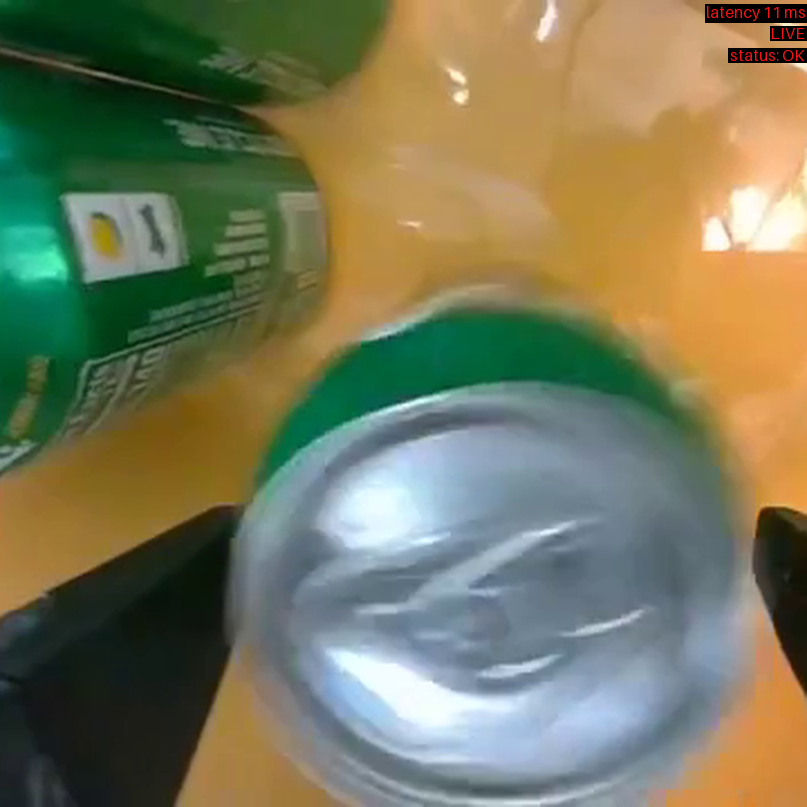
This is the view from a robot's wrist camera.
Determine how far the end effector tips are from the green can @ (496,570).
roughly 2.2 centimetres
